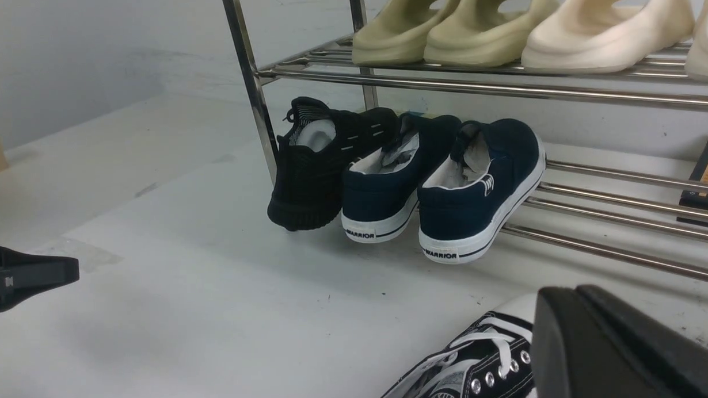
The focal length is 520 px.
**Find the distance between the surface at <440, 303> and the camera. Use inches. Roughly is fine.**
The distance from the camera to the surface at <440, 303> comes out to 21 inches.

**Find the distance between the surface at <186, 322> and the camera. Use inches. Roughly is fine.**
The distance from the camera to the surface at <186, 322> comes out to 22 inches.

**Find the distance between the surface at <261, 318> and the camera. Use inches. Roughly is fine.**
The distance from the camera to the surface at <261, 318> comes out to 22 inches.

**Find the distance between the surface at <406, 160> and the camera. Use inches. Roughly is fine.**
The distance from the camera to the surface at <406, 160> comes out to 22 inches.

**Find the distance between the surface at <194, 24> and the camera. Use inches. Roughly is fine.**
The distance from the camera to the surface at <194, 24> comes out to 44 inches.

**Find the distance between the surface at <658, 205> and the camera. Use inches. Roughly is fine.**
The distance from the camera to the surface at <658, 205> comes out to 21 inches.

